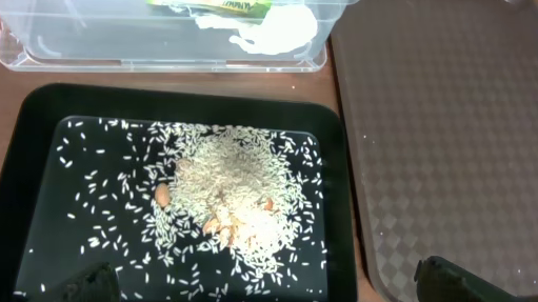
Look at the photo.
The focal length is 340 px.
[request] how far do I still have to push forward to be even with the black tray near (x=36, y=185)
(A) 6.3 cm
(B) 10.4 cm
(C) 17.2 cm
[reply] C
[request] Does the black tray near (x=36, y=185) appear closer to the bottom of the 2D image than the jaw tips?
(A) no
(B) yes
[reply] A
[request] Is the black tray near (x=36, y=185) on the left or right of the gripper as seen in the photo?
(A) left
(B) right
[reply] A
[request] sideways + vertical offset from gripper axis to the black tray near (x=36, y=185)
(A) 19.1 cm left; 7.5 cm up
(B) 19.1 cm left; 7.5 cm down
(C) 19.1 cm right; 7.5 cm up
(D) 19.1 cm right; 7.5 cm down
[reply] B
